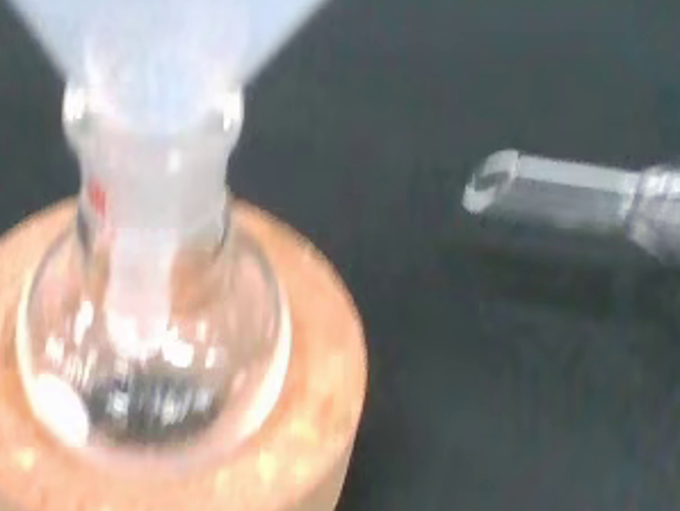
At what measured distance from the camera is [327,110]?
13.49 inches

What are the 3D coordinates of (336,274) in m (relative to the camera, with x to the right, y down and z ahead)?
(-0.001, 0.004, 0.310)

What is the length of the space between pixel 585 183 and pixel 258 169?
0.07 meters

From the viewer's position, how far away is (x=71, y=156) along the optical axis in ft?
1.06

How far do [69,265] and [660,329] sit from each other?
138mm

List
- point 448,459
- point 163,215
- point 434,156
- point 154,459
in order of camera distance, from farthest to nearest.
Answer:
point 434,156
point 448,459
point 154,459
point 163,215

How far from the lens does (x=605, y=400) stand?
0.30 metres

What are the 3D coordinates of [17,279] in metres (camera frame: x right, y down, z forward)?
(-0.060, 0.004, 0.257)

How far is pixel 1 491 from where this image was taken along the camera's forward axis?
233mm

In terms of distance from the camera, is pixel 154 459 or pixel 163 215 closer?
pixel 163 215

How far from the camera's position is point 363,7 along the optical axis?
368 mm

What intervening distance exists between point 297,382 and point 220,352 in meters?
0.02

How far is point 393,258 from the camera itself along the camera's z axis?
1.034ft

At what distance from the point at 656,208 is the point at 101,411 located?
0.14 meters

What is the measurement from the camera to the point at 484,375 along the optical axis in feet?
0.98

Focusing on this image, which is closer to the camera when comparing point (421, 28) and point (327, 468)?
point (327, 468)

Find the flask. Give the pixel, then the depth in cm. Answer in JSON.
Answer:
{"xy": [149, 327], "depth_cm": 23.1}

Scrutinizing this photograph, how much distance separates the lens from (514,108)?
351 millimetres
